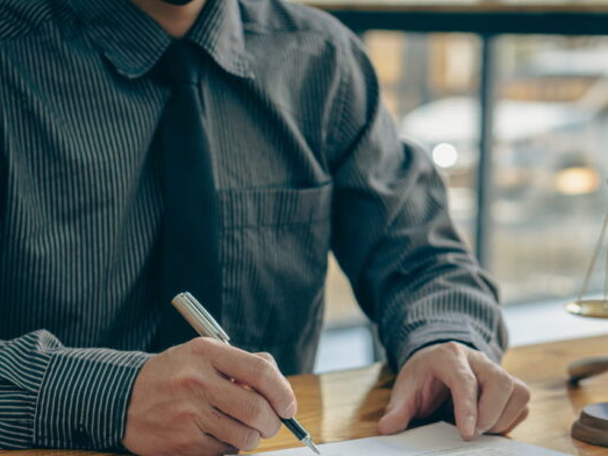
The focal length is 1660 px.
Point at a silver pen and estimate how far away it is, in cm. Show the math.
Pixel: (220, 334)
Endpoints: (178, 294), (320, 454)
Size in pixels = √((320 − 178)² + (454 − 294)²) = 214 px
Real size ≈ 13.8 cm
Distance = focal length × real size ÷ size in pixels = 1660 × 13.8 ÷ 214 = 107.0 cm
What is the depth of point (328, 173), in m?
1.46
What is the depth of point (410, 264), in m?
1.39
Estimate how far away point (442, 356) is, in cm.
115.0
